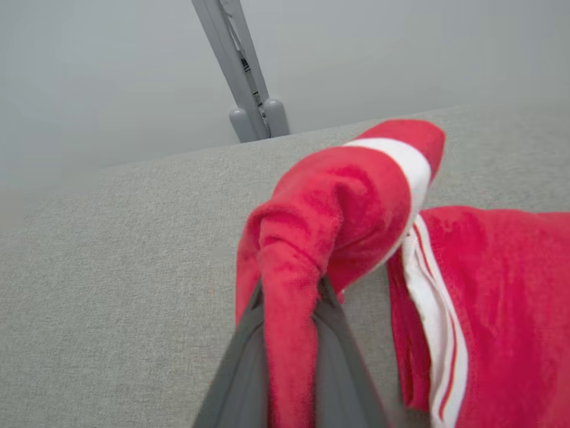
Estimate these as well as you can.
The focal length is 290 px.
Please report the distance between the lens and the point at <521, 86>. Report lengths in centimeters. 53.2
What is the depth value of the point at <106, 245>? Report lengths in centimeters. 30.5
Distance of the point at <369, 321> from the lens? Report lengths in centimeters. 19.3
the depth at the point at <548, 332>? Report lengths in centimeters. 14.6
How far off is the point at <521, 86> from the point at <161, 358>? Report lengths in centimeters. 70.4
